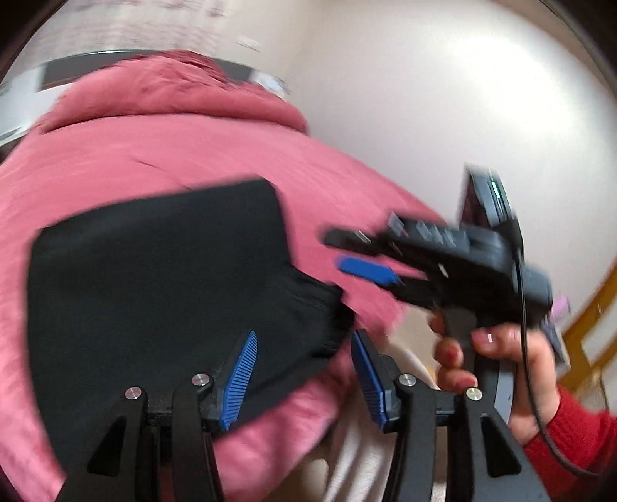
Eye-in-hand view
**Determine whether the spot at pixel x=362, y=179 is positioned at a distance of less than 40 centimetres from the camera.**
no

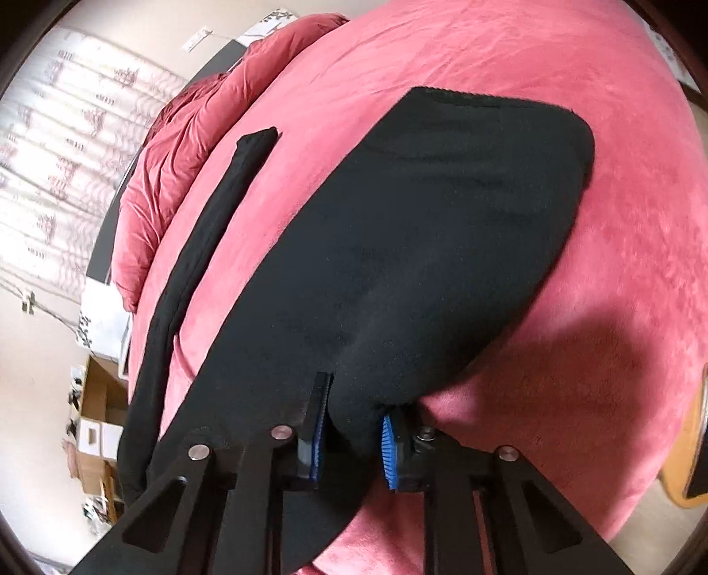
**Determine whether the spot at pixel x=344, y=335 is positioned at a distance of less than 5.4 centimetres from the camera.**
no

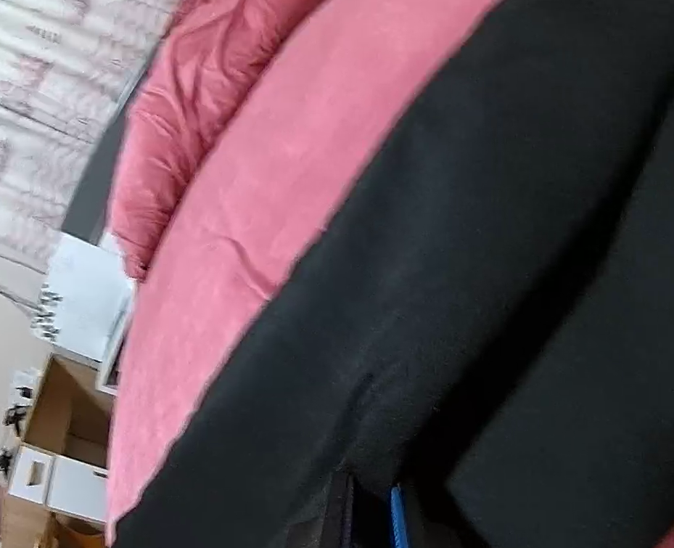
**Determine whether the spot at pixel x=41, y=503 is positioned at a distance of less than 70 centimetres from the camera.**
no

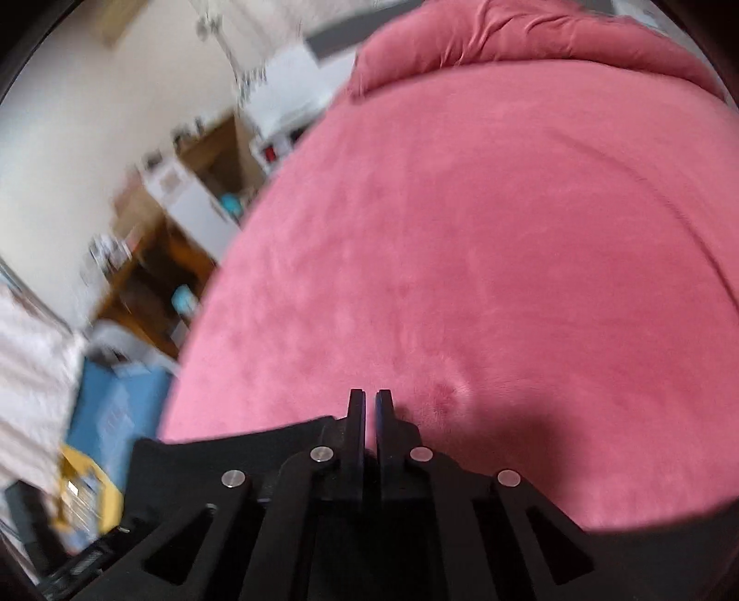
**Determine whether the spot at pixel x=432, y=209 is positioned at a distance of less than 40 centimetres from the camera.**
yes

